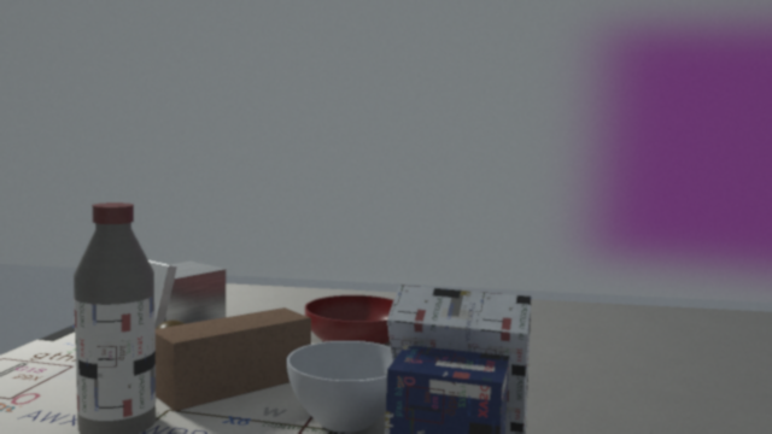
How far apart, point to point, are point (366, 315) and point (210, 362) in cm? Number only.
27.9

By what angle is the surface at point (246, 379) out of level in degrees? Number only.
90

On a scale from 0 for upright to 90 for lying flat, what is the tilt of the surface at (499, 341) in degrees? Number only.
27

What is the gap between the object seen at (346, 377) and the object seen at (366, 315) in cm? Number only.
11.9

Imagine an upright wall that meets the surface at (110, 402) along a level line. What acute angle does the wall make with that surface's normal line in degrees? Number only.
90

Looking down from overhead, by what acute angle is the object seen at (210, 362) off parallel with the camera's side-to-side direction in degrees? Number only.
40

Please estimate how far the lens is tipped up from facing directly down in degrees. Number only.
82

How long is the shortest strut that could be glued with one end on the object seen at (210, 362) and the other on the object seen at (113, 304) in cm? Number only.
1.5

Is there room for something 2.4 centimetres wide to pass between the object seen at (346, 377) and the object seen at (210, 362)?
Yes

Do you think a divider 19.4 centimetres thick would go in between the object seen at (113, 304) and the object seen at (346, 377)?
No

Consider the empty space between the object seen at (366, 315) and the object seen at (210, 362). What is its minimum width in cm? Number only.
5.7

